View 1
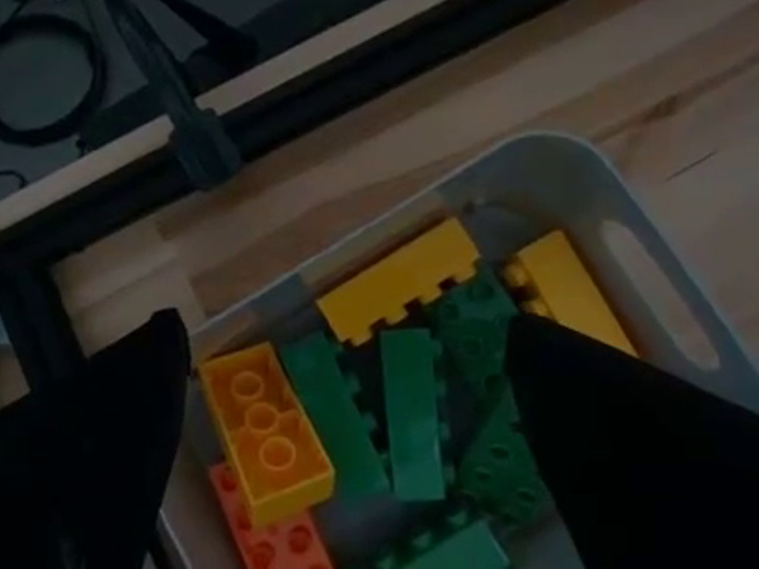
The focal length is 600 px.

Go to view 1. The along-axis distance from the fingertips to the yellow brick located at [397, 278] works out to 118mm.
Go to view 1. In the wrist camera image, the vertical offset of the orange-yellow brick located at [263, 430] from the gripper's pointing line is 86mm down.
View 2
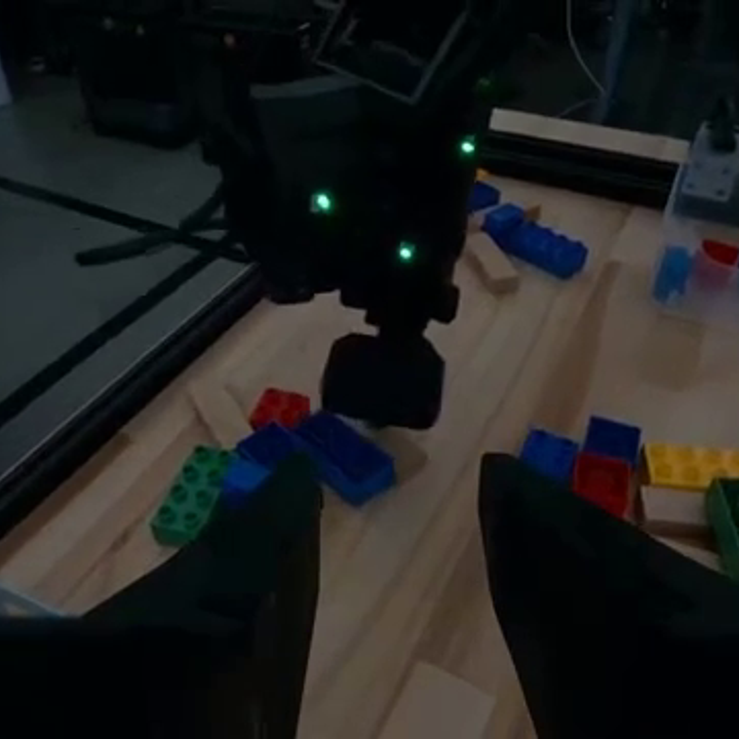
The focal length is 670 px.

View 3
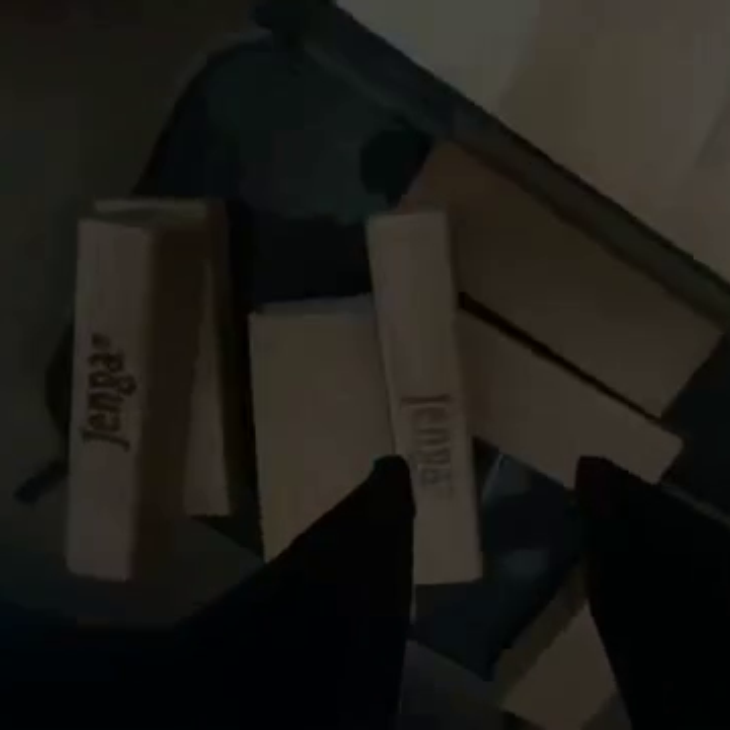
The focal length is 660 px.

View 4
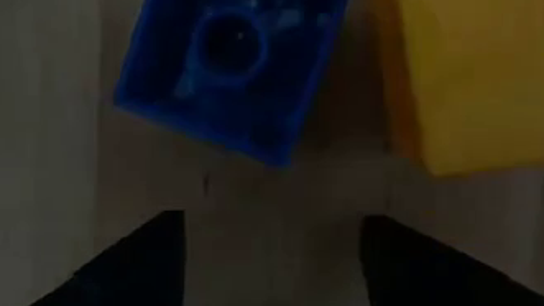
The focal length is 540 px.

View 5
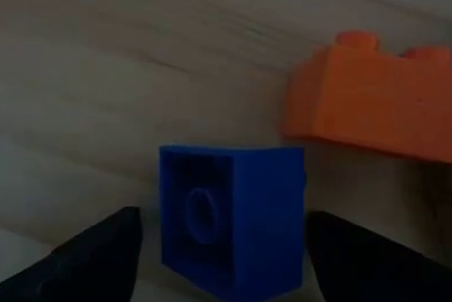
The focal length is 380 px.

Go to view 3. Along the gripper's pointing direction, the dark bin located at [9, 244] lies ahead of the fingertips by 66mm.
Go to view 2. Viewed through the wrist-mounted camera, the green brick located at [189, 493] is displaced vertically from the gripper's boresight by 147mm down.
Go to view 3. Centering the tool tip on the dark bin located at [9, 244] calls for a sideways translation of 117mm to the left.
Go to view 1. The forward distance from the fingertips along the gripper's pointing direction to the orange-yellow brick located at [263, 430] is 88mm.
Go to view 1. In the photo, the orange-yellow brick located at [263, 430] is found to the left of the gripper.
